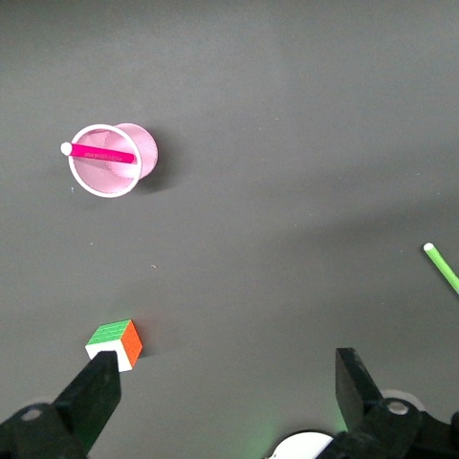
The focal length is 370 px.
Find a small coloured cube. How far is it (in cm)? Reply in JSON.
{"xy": [119, 337], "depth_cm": 59.9}
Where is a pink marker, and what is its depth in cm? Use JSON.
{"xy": [76, 150], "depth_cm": 43.6}
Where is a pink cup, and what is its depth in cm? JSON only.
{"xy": [108, 179], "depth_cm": 51.8}
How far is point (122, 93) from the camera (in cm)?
52.1
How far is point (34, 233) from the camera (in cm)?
59.5
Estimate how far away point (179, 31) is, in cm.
49.4
